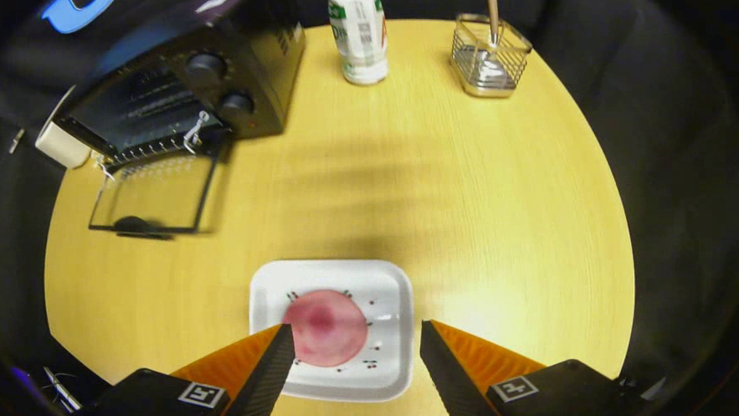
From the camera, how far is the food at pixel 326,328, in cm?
Roughly 22.5 cm

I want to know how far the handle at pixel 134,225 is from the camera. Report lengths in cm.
Roughly 27.6 cm

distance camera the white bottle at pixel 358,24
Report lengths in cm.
Roughly 23.6 cm

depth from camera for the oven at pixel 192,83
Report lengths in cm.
Roughly 19.3 cm

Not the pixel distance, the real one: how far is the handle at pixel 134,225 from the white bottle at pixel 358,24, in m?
Roughly 0.408 m

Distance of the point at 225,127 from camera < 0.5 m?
Yes

